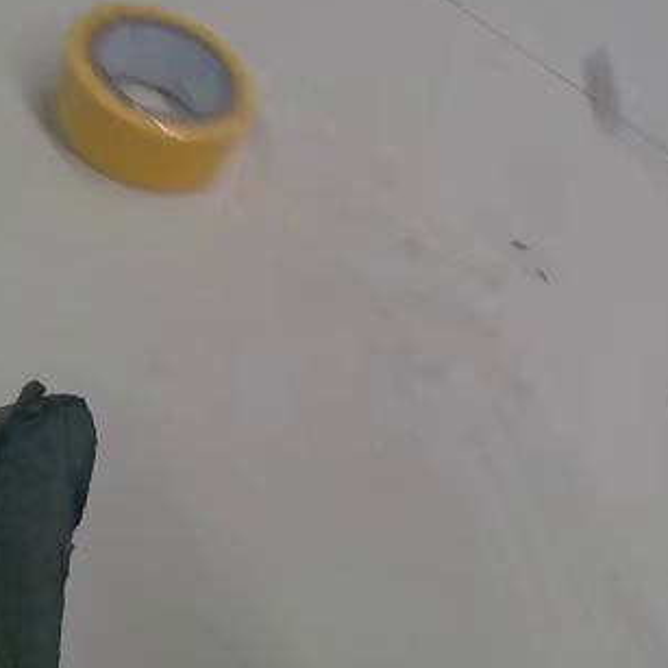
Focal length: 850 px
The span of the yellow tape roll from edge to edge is 4.3 centimeters.
